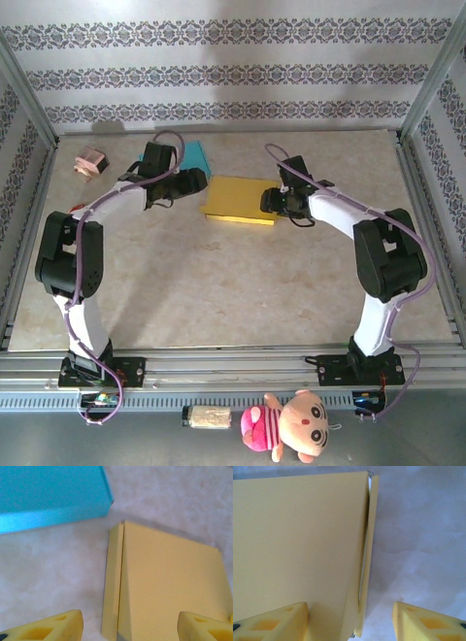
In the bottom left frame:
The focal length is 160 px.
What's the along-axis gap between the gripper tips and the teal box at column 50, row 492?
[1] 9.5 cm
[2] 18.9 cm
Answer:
1
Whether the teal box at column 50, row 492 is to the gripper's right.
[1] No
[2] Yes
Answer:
1
